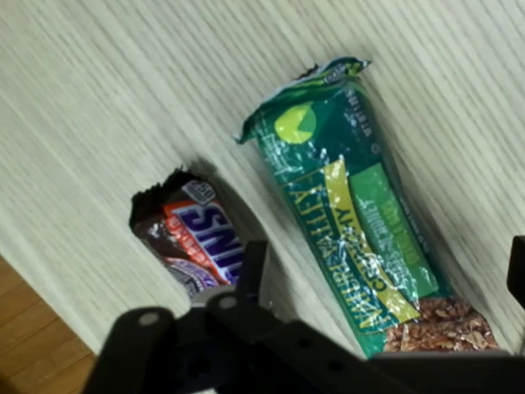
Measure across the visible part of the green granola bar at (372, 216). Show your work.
Actual span ≈ 9.0 cm
Opposite edges: (291, 83), (421, 298)
Apparent span = √((421 − 291)² + (298 − 83)²) = 251 px
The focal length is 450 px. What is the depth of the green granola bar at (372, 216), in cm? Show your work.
Depth = focal length × actual span ÷ apparent span = 450 × 9.0 ÷ 251 = 16.1 cm
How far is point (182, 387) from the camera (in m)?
0.108
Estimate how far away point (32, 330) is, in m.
1.061
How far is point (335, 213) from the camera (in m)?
0.156
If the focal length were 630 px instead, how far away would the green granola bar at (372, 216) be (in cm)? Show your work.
Depth = focal length × actual span ÷ apparent span = 630 × 9.0 ÷ 251 = 22.6 cm
